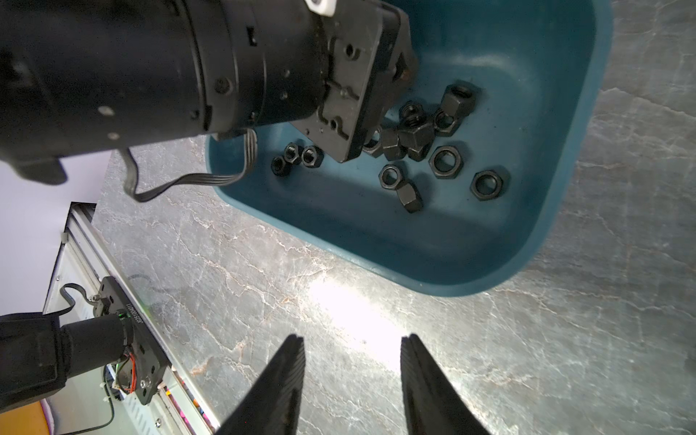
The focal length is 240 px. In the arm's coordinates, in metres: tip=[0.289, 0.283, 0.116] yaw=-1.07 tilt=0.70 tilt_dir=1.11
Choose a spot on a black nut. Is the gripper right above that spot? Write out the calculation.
Black nut: pixel (446, 173)
Going straight down, the gripper lands at: (408, 296)
Error right in the image: about 0.030 m
Error up in the image: about 0.085 m
Image right, in the arm's axes = (cos(yaw), sin(yaw)) = (cos(-1.07), sin(-1.07)) = (0.480, -0.877)
Image up, in the arm's axes = (-sin(yaw), cos(yaw)) = (0.877, 0.480)
Move = error right * image right + error up * image up = 0.030 * (0.480, -0.877) + 0.085 * (0.877, 0.480) = (0.089, 0.014) m
Goal = tip + move = (0.289, 0.283) + (0.089, 0.014) = (0.378, 0.297) m
Distance to move = sqrt(0.089^2 + 0.014^2) = 0.090 m
Lined up (within 0.02 m)? 0.090 >= 0.02, so no
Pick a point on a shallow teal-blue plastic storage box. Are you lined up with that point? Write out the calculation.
Shallow teal-blue plastic storage box: pixel (530, 49)
Going straight down, the gripper lands at: (408, 296)
Error right in the image: about 0.080 m
Error up in the image: about 0.146 m
Image right, in the arm's axes = (cos(yaw), sin(yaw)) = (cos(-1.07), sin(-1.07)) = (0.480, -0.877)
Image up, in the arm's axes = (-sin(yaw), cos(yaw)) = (0.877, 0.480)
Move = error right * image right + error up * image up = 0.080 * (0.480, -0.877) + 0.146 * (0.877, 0.480) = (0.166, 0.000) m
Goal = tip + move = (0.289, 0.283) + (0.166, 0.000) = (0.455, 0.283) m
Distance to move = sqrt(0.166^2 + 0.000^2) = 0.166 m
Lined up (within 0.02 m)? 0.166 >= 0.02, so no
